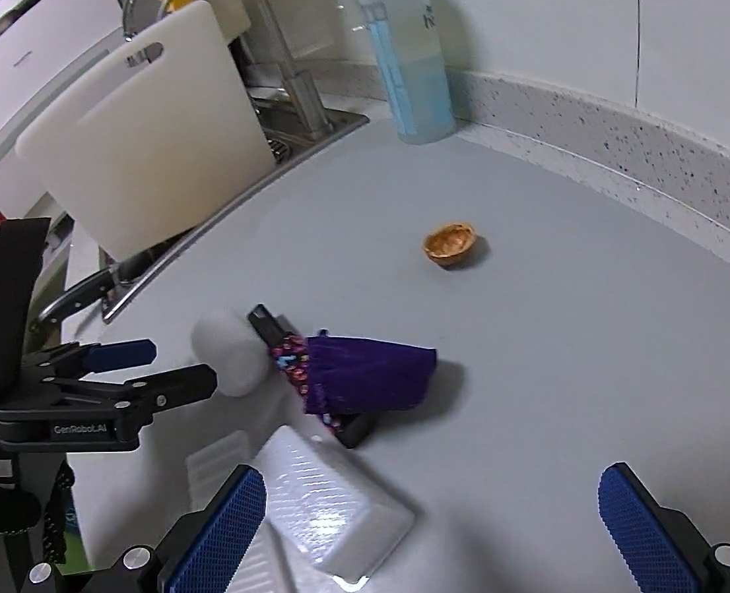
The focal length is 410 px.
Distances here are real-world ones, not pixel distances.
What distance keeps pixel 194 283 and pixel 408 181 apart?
0.23 metres

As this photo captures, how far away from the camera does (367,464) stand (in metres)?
0.20

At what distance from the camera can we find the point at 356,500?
155 mm

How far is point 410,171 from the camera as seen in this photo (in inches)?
14.65

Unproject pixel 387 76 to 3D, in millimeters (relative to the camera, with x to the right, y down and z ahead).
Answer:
(13, -218, 358)

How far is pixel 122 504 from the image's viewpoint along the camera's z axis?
0.24 metres

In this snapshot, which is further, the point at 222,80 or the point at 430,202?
the point at 222,80

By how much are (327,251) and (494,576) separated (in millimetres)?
262

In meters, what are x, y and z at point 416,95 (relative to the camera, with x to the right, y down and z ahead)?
(0.043, -0.199, 0.362)

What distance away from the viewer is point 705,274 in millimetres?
201

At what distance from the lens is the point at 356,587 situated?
0.16 meters

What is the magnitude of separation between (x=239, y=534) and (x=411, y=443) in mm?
132

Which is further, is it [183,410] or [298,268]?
[298,268]

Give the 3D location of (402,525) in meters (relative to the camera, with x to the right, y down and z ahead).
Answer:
(0.015, 0.107, 0.168)

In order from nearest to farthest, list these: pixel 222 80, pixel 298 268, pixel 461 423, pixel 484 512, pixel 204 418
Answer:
pixel 484 512 → pixel 461 423 → pixel 204 418 → pixel 298 268 → pixel 222 80

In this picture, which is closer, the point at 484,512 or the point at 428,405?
the point at 484,512

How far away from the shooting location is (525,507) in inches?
6.28

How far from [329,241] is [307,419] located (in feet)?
0.52

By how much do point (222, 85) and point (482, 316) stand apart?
0.39 meters

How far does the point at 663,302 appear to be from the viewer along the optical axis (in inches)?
7.92

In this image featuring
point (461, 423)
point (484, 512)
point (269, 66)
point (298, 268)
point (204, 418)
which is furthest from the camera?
point (269, 66)

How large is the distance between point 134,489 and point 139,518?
2.5cm

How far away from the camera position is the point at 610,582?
0.396 feet
